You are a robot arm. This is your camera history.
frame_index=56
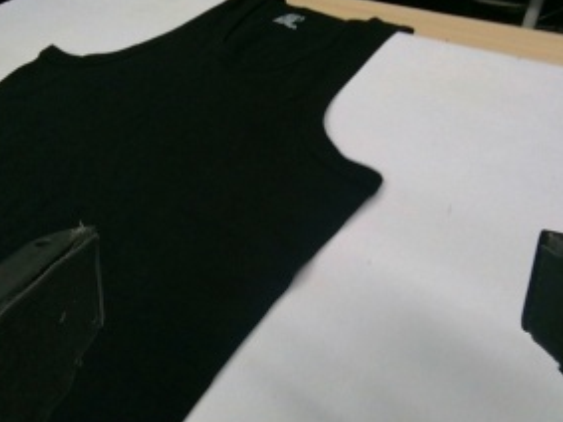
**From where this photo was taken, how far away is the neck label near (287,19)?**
43.6 cm

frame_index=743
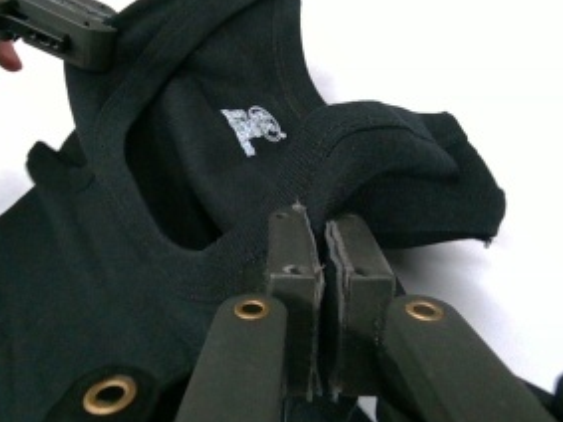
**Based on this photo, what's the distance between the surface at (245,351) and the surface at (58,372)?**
22.8 cm

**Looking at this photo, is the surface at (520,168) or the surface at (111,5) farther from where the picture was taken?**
the surface at (111,5)

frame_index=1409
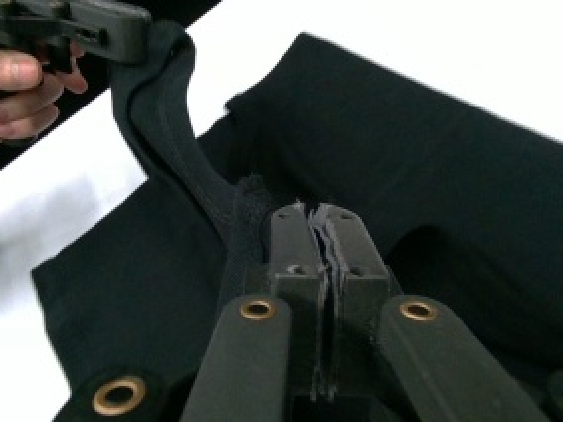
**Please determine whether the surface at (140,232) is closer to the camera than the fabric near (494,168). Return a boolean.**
false

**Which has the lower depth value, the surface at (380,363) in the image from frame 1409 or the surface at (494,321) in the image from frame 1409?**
the surface at (380,363) in the image from frame 1409

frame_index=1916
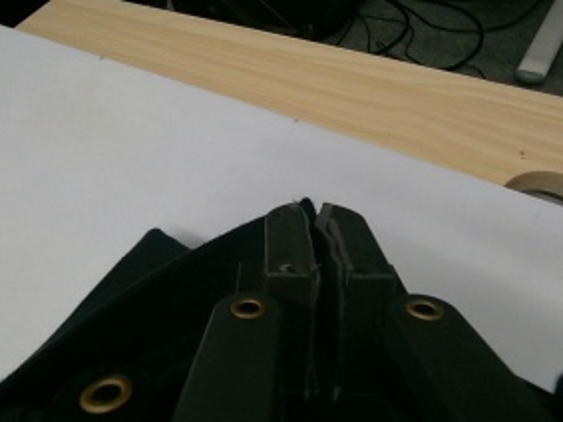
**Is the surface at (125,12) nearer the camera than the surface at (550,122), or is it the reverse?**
the surface at (550,122)

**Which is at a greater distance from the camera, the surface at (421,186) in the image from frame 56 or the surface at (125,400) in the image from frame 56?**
the surface at (421,186) in the image from frame 56

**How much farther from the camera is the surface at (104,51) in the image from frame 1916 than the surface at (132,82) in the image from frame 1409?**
18.9 cm

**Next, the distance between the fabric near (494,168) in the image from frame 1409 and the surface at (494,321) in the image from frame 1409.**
9.0 cm

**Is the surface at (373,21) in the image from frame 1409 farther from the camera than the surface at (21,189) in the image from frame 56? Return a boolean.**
true

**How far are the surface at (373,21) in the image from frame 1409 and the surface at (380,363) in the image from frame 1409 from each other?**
36.3 cm

